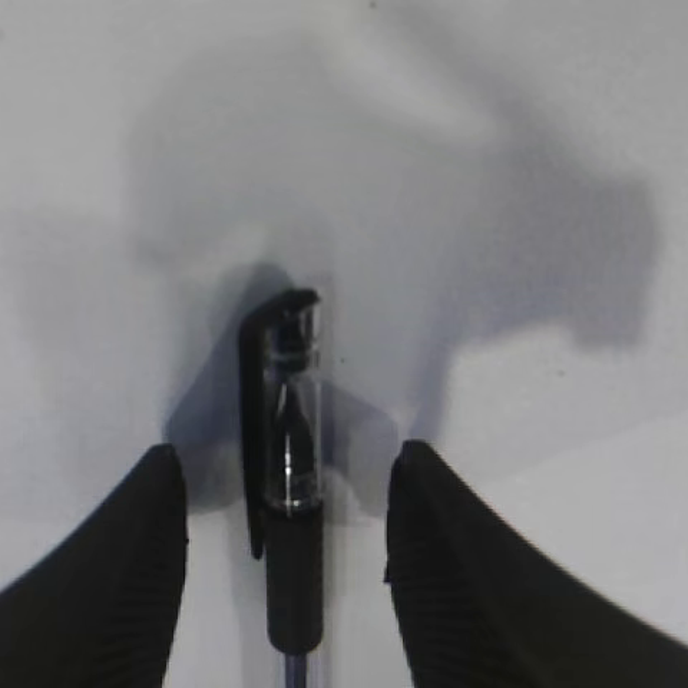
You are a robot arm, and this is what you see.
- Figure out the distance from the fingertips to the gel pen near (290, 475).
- About 0.007 meters from the gel pen near (290, 475).
